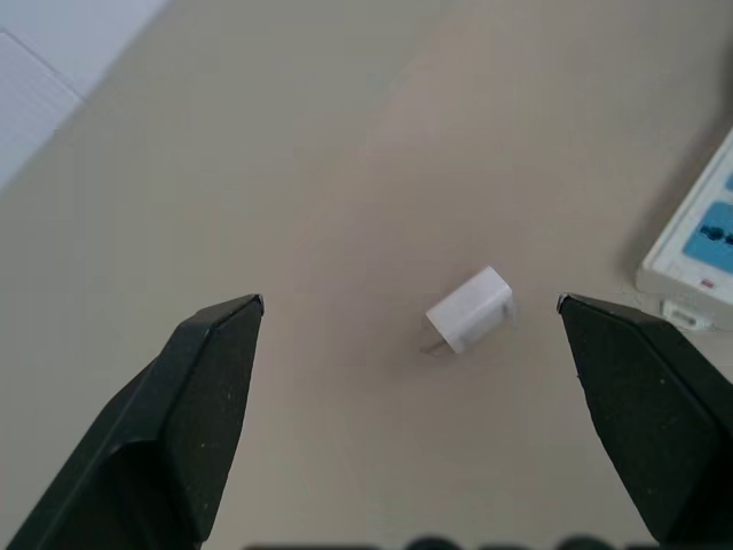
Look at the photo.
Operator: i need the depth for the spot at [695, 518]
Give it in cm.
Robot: about 6.3cm
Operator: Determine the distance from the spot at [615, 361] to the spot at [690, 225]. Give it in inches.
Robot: about 7.9in
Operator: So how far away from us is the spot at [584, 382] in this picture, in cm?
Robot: about 9.5cm
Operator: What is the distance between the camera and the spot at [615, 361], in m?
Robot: about 0.080m
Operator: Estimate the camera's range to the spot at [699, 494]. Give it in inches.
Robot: about 2.4in
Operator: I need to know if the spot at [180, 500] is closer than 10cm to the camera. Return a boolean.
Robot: true
